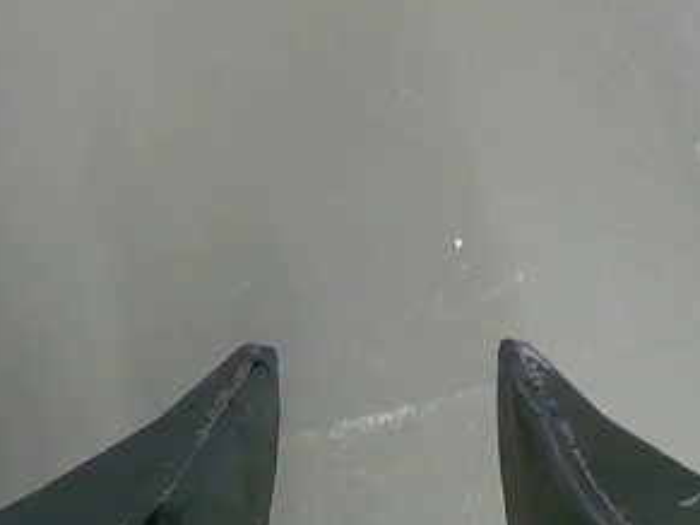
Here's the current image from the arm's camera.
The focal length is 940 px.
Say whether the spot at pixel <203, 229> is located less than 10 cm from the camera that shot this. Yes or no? No.
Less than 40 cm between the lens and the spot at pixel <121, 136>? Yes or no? Yes.
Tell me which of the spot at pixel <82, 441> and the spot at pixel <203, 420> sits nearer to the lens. spot at pixel <203, 420>
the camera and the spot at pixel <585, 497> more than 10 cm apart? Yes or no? No.
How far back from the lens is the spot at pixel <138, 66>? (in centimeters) 23.4
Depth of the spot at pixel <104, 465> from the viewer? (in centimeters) 9.6
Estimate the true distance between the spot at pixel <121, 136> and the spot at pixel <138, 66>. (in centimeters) 1.9
